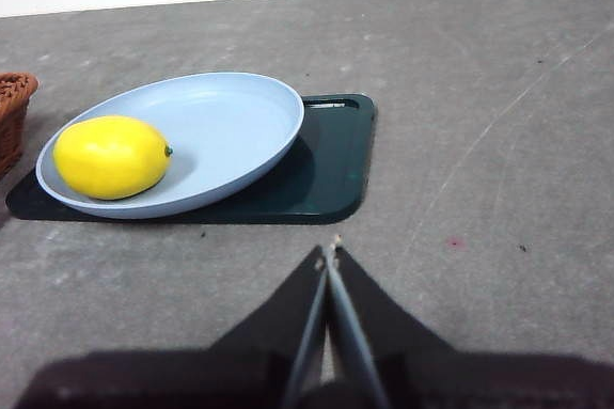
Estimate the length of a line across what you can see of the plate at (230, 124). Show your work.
Physical size ~ 18.9 cm
Opposite edges: (39, 182), (303, 110)
Size in the image = sqrt((303 - 39)**2 + (182 - 110)**2) = 274 px
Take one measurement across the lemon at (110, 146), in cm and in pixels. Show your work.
Physical size ~ 5.5 cm
Opposite edges: (106, 117), (119, 198)
Size in the image = sqrt((119 - 106)**2 + (198 - 117)**2) = 82 px
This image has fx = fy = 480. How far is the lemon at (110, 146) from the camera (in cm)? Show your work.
Distance = focal length * physical size / size in the image = 480 * 5.5 / 82 = 32.2 cm
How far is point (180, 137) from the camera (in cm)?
40.2
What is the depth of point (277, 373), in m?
0.064
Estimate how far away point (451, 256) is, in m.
0.277
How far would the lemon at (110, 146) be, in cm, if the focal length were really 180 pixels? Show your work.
Distance = focal length * physical size / size in the image = 180 * 5.5 / 82 = 12.1 cm
